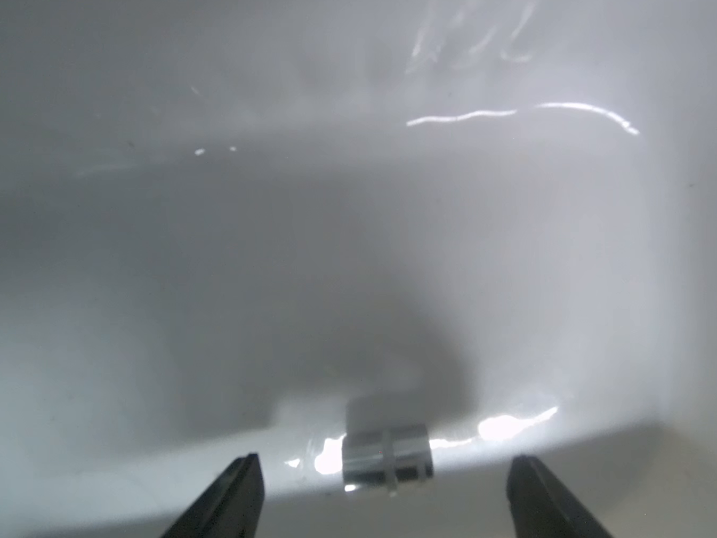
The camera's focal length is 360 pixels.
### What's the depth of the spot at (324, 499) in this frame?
~12 cm

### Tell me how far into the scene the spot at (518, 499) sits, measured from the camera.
~9 cm

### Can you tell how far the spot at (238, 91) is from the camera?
~10 cm

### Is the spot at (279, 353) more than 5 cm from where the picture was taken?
Yes

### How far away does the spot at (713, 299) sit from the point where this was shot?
~10 cm

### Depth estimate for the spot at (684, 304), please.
~10 cm

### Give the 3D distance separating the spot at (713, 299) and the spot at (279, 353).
~14 cm

